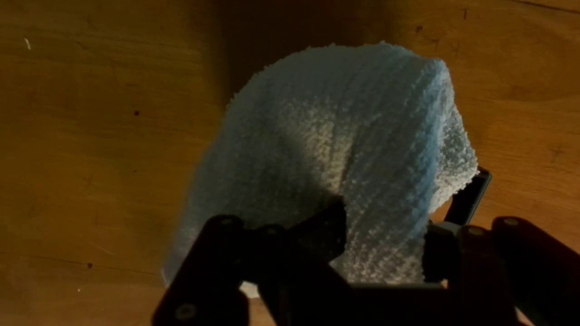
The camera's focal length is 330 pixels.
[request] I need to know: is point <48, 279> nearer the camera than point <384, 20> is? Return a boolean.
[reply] false
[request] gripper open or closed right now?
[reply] Can't tell, cloth hides the fingertips
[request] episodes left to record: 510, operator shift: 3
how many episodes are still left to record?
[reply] There are 510 episodes left to record.
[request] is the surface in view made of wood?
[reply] Yes, it's a wooden surface.
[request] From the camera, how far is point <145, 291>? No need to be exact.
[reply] 351 mm
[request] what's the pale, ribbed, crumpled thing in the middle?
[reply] It's a cloth, probably a small towel.
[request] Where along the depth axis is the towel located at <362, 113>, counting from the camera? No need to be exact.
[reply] 128 mm
